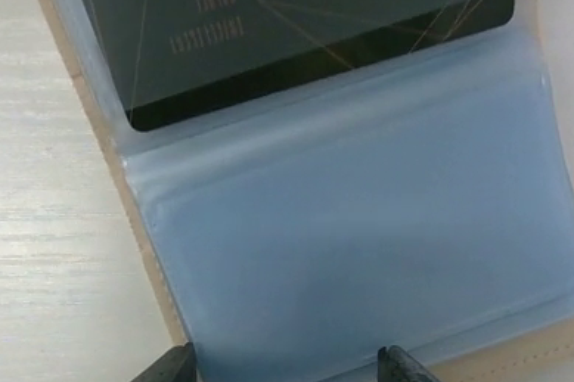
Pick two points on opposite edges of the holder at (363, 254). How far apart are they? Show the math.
Real size: about 9.5 cm
Edges: (132, 196), (542, 63)
Size in pixels = sqrt((542 - 132)^2 + (196 - 63)^2) = 431 px
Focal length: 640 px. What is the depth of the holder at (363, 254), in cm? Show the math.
Depth = focal length * real size / size in pixels = 640 * 9.5 / 431 = 14.1 cm
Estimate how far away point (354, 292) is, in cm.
14.8
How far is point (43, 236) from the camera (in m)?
0.15
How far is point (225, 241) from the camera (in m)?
0.14
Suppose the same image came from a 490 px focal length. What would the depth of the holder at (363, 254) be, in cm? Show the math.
Depth = focal length * real size / size in pixels = 490 * 9.5 / 431 = 10.8 cm
